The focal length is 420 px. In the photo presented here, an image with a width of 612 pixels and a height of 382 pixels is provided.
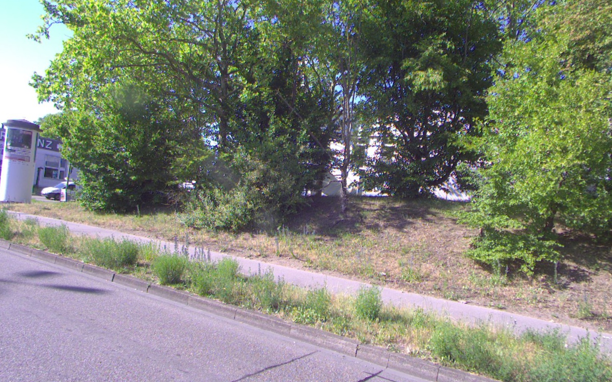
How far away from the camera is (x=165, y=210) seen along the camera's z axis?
17.1 metres

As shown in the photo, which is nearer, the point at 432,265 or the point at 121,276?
the point at 121,276

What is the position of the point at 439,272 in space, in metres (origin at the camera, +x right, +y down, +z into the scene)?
(3.19, 1.87, 9.94)

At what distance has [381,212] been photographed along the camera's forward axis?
14.2 m

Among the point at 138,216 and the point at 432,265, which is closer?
the point at 432,265

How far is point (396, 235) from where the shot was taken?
12.4 metres

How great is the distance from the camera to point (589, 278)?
907 centimetres

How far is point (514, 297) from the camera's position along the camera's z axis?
8620 mm

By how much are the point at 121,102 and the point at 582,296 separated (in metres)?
16.2

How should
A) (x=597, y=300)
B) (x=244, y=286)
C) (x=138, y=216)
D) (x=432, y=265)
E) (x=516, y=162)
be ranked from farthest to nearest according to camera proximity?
(x=138, y=216)
(x=432, y=265)
(x=516, y=162)
(x=597, y=300)
(x=244, y=286)

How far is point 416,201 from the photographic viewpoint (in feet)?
49.0

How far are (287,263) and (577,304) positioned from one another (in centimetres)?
653

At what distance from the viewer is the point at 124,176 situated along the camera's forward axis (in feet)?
56.4

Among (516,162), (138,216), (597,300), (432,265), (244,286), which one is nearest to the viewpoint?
(244,286)

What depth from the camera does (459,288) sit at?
8999 mm

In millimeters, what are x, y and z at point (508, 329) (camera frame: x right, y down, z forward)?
(2804, 1850, 5664)

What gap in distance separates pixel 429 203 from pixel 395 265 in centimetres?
459

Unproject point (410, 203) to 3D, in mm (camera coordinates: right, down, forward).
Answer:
(3702, 447, 14944)

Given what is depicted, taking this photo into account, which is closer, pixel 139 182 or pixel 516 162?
pixel 516 162

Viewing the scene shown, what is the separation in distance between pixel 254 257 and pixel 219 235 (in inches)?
103

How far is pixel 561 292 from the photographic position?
8.71m

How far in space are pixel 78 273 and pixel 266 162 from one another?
7663mm

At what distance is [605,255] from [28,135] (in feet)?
79.9
